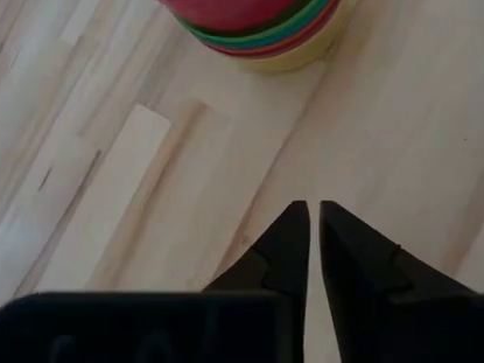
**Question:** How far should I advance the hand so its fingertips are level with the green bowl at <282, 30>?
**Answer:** Around 5.7 in to go.

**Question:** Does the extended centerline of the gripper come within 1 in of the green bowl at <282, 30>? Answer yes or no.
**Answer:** no

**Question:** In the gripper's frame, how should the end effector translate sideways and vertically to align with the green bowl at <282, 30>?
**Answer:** You'd move 0.4 in left and 1.9 in up.

